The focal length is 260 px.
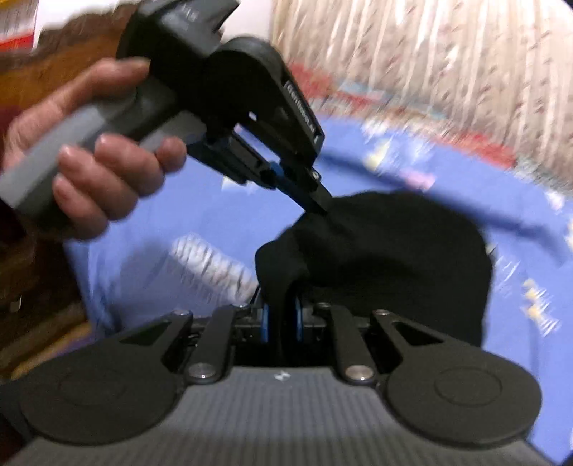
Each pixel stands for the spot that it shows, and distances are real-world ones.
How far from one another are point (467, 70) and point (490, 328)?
1.267 m

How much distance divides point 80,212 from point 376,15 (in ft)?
5.043

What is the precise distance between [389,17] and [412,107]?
0.538m

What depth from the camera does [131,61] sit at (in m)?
0.097

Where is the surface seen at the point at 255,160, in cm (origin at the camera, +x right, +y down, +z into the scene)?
(-1.8, -4.5, 16.9)

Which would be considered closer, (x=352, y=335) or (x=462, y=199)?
(x=352, y=335)

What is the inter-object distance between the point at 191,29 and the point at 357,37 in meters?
1.449

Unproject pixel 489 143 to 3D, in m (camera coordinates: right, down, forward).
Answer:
(0.734, -0.303, 0.697)

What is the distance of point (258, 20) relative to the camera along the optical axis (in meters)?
1.265

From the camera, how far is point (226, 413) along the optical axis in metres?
0.042

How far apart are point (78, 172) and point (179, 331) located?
83 millimetres

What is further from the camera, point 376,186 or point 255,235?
point 376,186

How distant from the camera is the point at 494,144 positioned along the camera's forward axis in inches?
27.21

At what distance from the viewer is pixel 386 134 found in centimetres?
64.7

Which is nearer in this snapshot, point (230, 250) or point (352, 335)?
point (352, 335)

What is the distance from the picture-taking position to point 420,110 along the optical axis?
3.313 feet

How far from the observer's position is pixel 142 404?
4.0 cm

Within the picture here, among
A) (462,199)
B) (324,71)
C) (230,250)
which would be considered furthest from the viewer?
(324,71)

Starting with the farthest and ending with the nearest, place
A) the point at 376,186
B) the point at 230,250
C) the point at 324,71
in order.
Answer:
the point at 324,71 > the point at 376,186 > the point at 230,250

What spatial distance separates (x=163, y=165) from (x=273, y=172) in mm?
74

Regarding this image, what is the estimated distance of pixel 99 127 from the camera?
9.8 cm

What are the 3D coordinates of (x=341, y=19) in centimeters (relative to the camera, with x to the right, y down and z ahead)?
(32.5, -116.1, 110.2)

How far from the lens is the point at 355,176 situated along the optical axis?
2.015 ft
